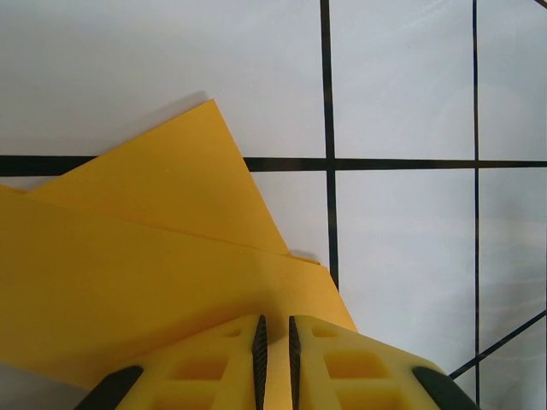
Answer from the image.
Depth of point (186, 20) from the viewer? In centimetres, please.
8 centimetres

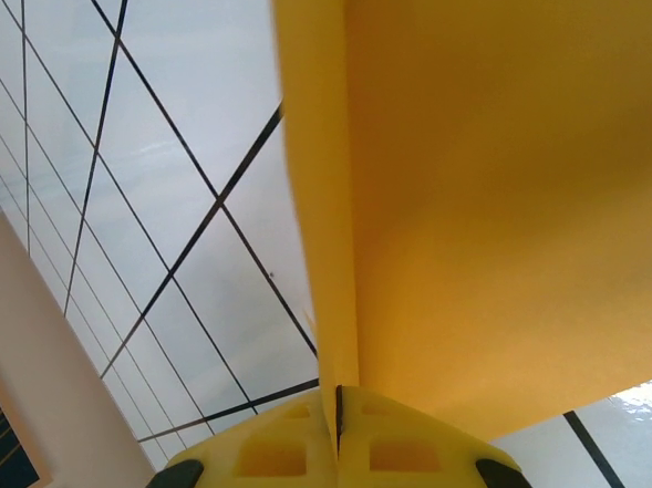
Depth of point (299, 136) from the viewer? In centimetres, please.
16 centimetres

